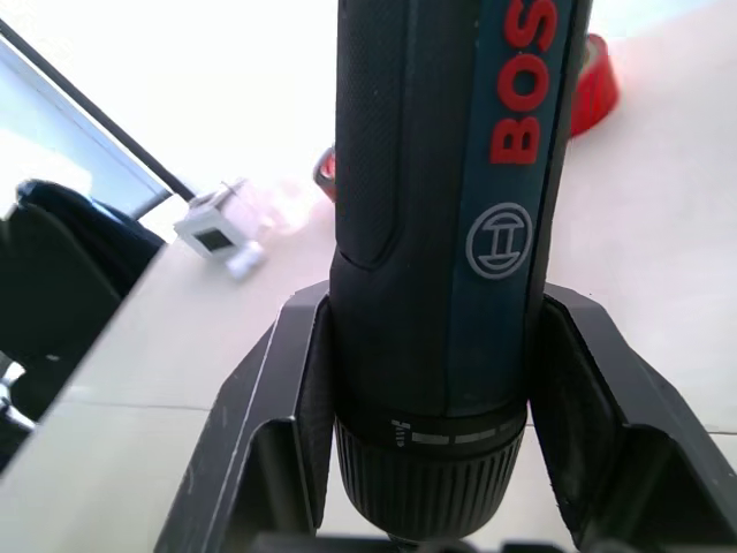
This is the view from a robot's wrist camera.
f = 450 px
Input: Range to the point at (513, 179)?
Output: It's about 60 mm away.
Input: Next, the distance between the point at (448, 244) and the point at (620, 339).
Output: 31 mm or so.
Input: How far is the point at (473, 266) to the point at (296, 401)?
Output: Looks like 31 mm.
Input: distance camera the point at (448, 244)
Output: 62 mm, roughly.
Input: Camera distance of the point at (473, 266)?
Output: The point at (473, 266) sits about 63 mm away.
